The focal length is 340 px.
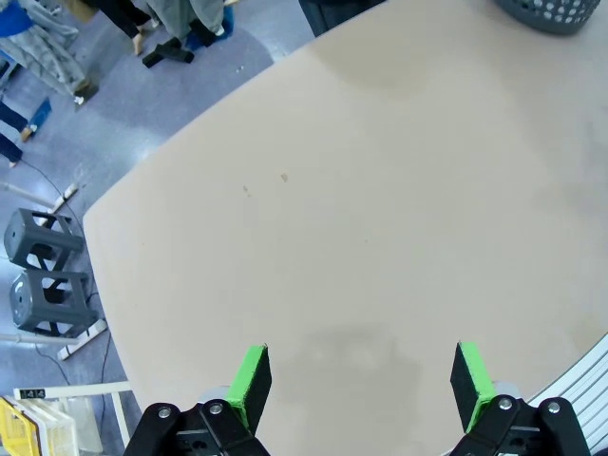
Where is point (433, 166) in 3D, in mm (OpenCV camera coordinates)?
(154, -78, 381)

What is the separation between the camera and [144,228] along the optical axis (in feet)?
1.590

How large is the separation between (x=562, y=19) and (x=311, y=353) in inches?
23.24

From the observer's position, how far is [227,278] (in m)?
0.423

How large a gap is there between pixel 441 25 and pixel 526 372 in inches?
18.99

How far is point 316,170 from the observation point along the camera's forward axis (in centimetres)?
42.1

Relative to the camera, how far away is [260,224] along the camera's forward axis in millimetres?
427

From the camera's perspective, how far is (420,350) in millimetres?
342

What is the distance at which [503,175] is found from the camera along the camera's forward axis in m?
0.356

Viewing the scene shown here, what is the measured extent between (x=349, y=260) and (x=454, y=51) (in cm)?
32.9

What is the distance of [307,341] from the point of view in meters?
0.376

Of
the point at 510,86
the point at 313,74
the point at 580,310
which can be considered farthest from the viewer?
the point at 313,74

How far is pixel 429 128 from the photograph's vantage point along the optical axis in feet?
1.286

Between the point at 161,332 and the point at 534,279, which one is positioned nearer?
the point at 534,279

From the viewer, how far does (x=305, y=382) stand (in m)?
0.367

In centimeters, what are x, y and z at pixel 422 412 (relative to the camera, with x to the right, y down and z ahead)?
(13.1, 19.6, 32.6)

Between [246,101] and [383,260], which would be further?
[246,101]

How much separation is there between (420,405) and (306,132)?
1.180 feet

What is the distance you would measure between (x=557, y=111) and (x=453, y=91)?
151 mm

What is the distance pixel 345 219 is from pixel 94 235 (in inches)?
16.66

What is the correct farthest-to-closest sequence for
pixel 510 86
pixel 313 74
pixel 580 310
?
pixel 313 74 > pixel 510 86 > pixel 580 310

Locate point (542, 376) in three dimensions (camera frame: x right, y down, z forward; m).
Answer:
(0.270, 0.161, 0.295)

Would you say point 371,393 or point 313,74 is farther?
point 313,74
